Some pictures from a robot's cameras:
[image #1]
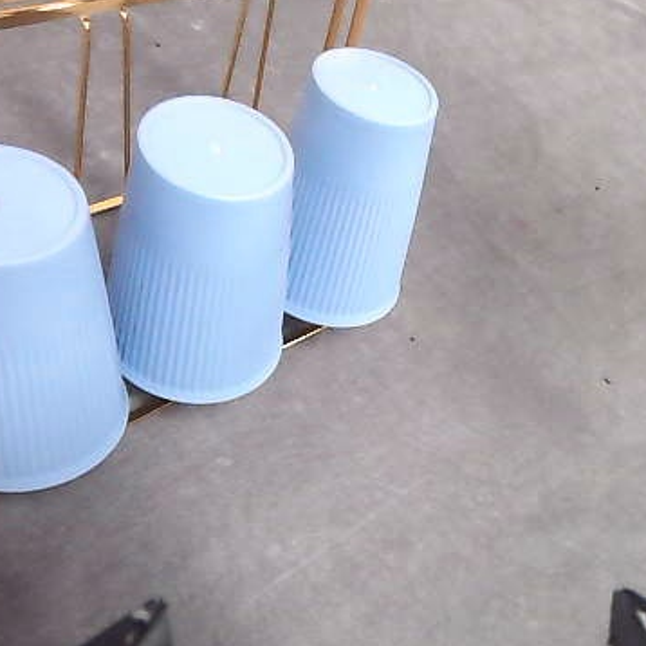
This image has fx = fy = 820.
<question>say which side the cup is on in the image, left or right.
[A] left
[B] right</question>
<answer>A</answer>
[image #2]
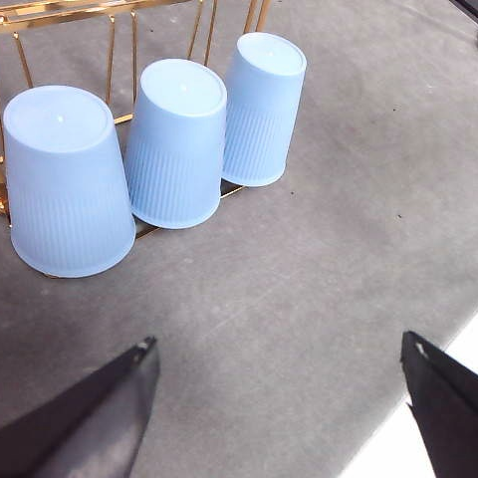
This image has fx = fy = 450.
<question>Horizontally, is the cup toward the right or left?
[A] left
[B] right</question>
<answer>A</answer>
